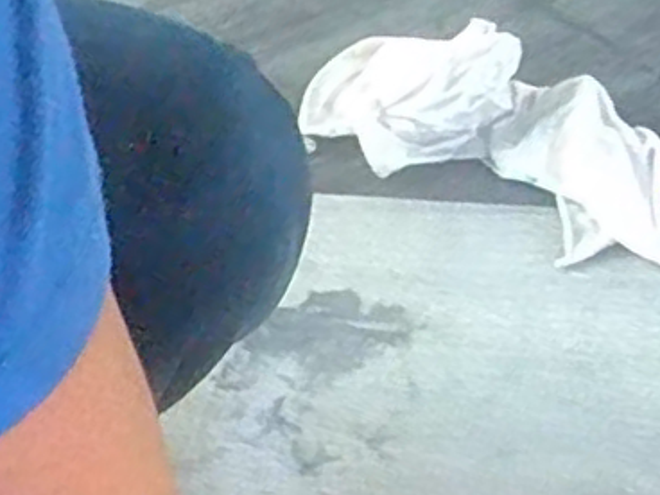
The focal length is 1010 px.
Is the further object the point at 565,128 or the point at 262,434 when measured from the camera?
the point at 565,128

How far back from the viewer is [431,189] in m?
0.807

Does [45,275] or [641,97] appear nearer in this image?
[45,275]

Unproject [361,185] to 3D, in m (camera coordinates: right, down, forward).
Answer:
(0.025, -0.049, 0.811)

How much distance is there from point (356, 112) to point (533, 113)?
0.469 feet

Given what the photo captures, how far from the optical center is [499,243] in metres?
0.762

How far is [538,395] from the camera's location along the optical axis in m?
0.651

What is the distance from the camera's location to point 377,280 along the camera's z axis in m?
0.727

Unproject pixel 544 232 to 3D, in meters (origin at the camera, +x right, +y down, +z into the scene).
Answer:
(0.160, -0.011, 0.767)

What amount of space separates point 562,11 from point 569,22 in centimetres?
2.1

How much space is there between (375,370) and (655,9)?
575mm

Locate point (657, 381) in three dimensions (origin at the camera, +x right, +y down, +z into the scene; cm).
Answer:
(21.1, 8.7, 66.2)

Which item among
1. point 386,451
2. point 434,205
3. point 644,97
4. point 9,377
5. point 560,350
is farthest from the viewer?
point 644,97

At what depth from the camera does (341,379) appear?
0.659 metres

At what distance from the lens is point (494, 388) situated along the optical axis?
65.4cm

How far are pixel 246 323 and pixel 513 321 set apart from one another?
39.1 centimetres

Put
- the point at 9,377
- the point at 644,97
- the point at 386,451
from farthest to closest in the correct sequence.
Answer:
1. the point at 644,97
2. the point at 386,451
3. the point at 9,377

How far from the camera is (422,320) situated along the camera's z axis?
69.7cm

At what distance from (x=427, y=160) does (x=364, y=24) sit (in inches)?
10.31

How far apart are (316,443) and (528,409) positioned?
0.446 feet

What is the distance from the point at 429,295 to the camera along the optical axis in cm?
71.7

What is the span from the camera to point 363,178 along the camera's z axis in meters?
0.814
